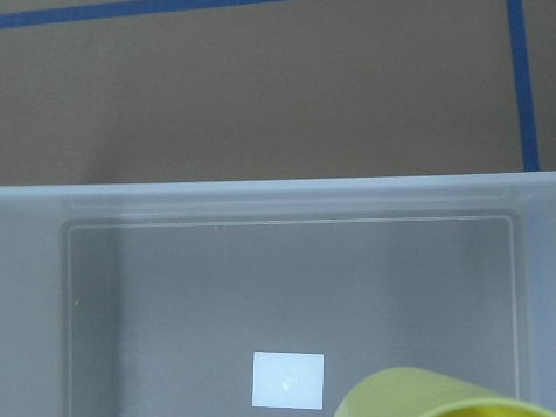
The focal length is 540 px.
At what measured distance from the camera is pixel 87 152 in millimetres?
367

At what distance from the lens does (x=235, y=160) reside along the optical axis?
0.36 m

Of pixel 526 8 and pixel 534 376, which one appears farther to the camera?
pixel 526 8

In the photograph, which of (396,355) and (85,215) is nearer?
(396,355)

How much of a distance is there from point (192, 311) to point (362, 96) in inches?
6.97

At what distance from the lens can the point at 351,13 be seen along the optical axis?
36.0 centimetres

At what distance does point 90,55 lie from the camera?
0.37m

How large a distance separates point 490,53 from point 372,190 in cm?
13.7

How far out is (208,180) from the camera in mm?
357

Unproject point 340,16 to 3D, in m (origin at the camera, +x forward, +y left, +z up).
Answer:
(0.360, -0.041, 0.126)

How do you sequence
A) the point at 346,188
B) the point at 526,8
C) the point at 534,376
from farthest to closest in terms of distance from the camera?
the point at 526,8 → the point at 534,376 → the point at 346,188

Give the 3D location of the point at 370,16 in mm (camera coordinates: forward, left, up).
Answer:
(358, -61, 126)

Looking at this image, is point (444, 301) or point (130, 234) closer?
point (444, 301)

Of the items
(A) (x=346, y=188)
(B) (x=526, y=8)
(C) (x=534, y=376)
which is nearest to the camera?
(A) (x=346, y=188)

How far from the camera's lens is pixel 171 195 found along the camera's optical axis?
335 mm

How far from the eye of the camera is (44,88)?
374 millimetres

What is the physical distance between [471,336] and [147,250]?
0.696 feet

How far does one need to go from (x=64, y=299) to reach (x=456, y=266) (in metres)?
0.25

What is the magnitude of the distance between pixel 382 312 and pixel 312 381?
6.2 cm

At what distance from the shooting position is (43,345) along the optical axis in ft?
1.15

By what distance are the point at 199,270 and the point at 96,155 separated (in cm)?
10.3

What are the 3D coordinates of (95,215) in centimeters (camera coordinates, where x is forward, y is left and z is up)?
(36.0, 11.9, -0.5)

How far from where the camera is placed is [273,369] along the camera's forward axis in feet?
1.11
